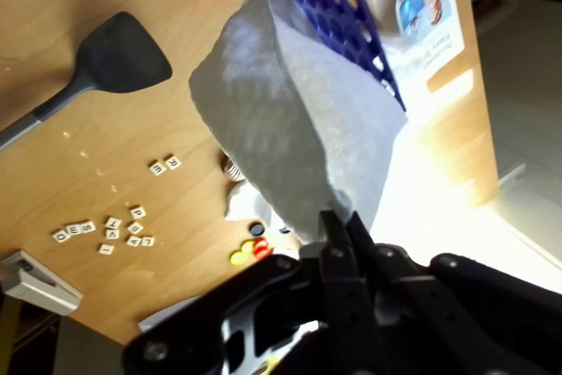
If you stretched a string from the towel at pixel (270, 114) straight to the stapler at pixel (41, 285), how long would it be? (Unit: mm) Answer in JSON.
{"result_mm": 612}
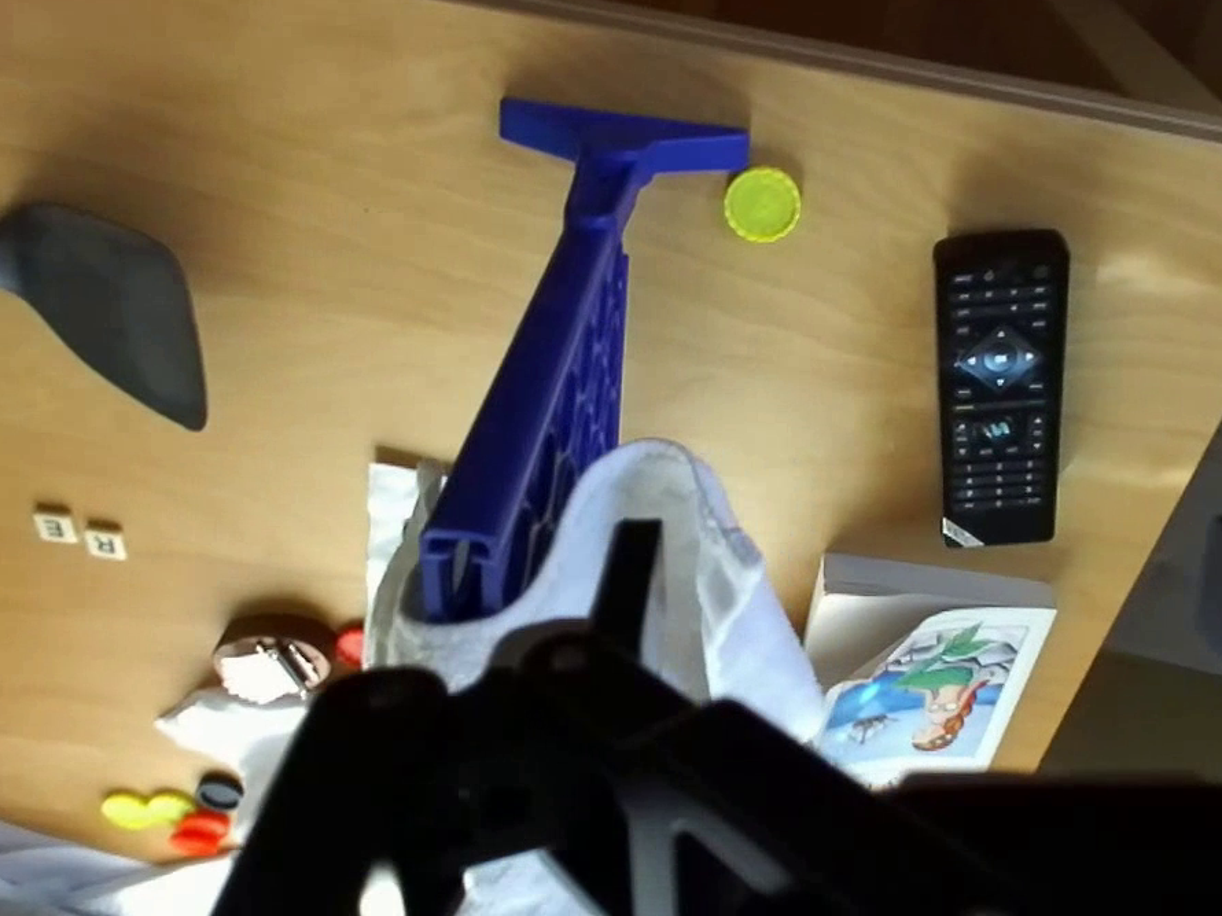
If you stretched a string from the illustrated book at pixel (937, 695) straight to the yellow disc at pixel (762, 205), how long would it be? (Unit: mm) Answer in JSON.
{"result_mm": 291}
